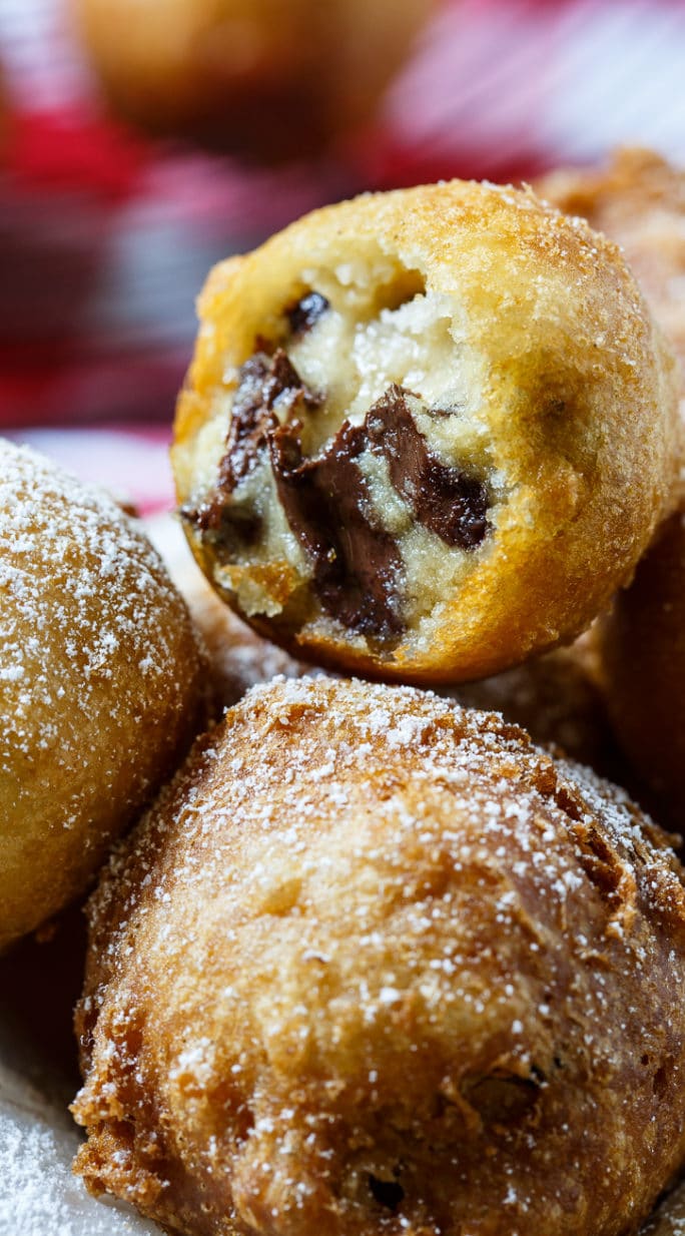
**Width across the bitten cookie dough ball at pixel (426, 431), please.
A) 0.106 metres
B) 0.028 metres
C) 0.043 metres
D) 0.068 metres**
C) 0.043 metres

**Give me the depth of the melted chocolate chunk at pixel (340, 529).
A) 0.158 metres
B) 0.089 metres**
A) 0.158 metres

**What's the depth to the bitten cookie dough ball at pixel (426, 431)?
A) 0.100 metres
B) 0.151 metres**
B) 0.151 metres

